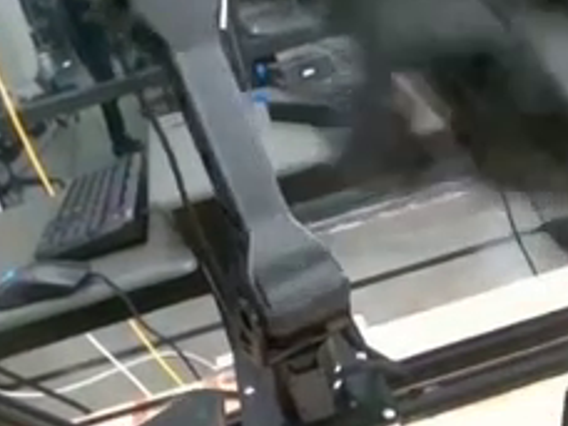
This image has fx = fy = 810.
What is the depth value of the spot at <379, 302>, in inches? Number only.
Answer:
105.6
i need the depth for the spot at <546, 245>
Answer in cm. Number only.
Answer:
277.0
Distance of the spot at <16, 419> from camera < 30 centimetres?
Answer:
No
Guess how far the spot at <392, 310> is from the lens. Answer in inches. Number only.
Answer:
103.0
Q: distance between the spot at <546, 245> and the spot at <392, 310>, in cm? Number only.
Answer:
61.7
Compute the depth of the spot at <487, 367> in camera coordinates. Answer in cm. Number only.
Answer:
66.2
